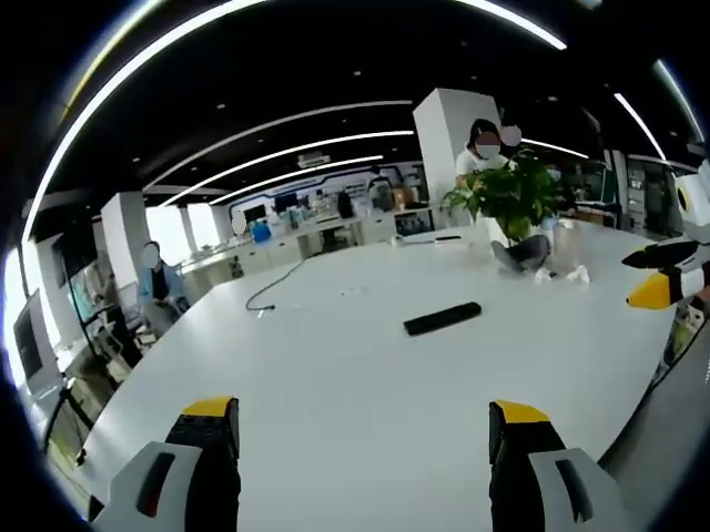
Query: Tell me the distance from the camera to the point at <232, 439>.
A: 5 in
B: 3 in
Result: B
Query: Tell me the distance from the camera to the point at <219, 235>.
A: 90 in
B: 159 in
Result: B
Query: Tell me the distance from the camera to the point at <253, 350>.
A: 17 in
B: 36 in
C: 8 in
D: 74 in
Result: A
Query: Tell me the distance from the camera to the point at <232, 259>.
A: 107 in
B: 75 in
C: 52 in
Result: A
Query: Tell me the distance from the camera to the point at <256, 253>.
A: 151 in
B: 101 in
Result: B
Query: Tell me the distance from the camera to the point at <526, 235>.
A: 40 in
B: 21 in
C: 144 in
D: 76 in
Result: B
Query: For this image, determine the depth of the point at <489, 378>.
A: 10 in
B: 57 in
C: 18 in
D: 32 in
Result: A
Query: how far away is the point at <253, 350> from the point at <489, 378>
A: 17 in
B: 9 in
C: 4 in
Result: A
